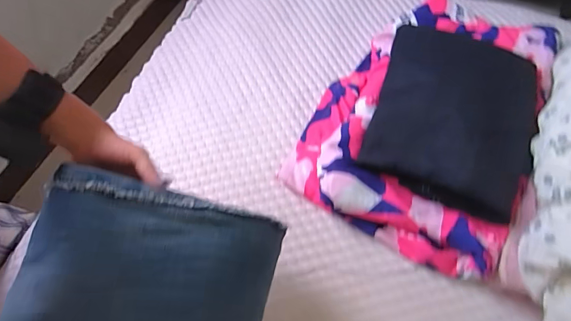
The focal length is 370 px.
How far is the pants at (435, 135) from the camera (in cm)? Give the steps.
Opposite edges: (481, 40), (431, 200)
Real size ≈ 25.4 cm
Apparent size = √((481 − 431)² + (200 − 40)²) = 168 px
Depth = focal length × real size ÷ apparent size = 370 × 25.4 ÷ 168 = 55.9 cm
